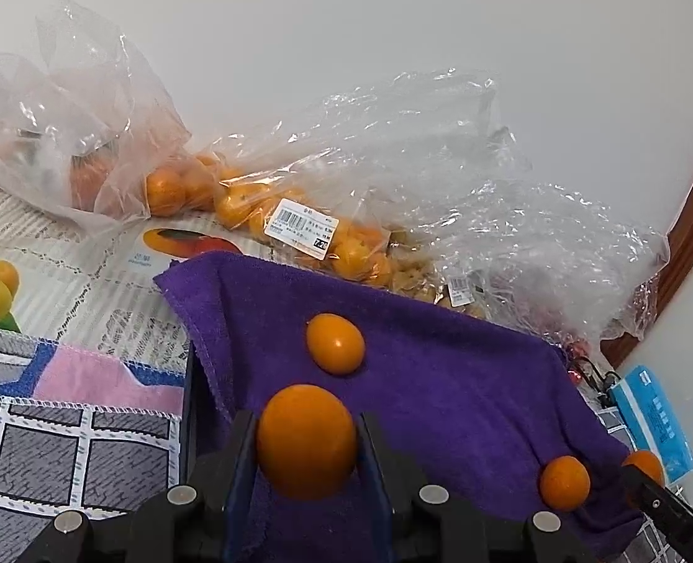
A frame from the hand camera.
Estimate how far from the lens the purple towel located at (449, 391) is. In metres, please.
0.263m.
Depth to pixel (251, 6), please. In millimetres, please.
282mm.
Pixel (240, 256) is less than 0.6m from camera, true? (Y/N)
Y.
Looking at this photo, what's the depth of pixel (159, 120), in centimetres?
23.6cm.
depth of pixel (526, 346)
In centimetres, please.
33.1cm.
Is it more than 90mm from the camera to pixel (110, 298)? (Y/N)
Y.
